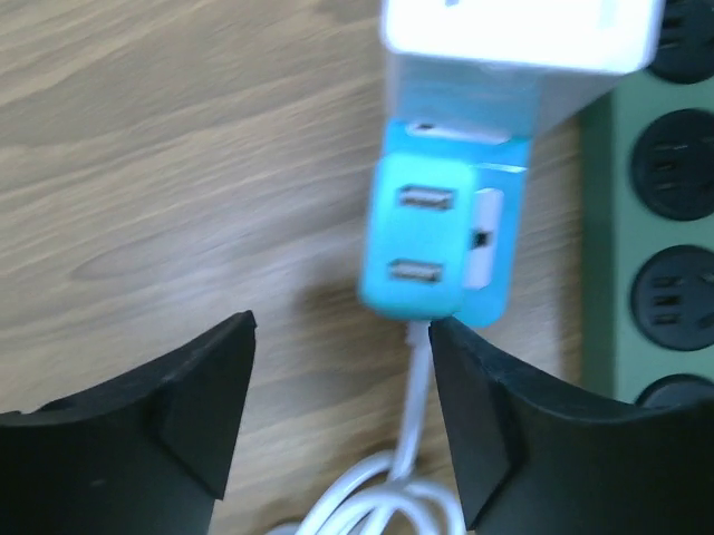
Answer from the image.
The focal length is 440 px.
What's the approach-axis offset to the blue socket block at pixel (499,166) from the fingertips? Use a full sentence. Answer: To be level with the blue socket block at pixel (499,166), the gripper must still advance 1.5 inches.
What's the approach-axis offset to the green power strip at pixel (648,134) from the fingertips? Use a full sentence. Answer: To be level with the green power strip at pixel (648,134), the gripper must still advance 1.7 inches.
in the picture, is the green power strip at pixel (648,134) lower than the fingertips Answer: No.
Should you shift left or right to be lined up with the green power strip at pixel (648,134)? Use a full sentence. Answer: With the gripper as reference, the green power strip at pixel (648,134) sits to the right.
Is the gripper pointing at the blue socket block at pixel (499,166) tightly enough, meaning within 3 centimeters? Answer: no
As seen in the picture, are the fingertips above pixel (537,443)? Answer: Yes.
